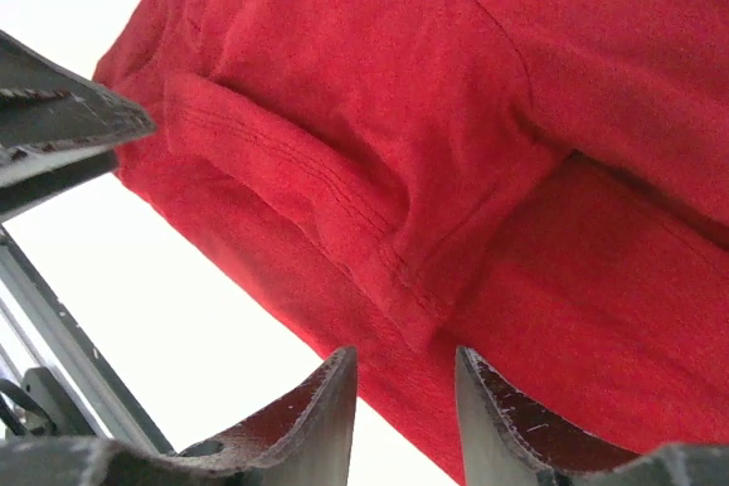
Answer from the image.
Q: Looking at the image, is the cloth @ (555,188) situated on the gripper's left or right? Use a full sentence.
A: To center on the cloth @ (555,188), the arm must translate right.
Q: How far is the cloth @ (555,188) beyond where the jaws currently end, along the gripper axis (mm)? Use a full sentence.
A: Along the gripper's pointing direction, the cloth @ (555,188) lies ahead of the fingertips by 56 millimeters.
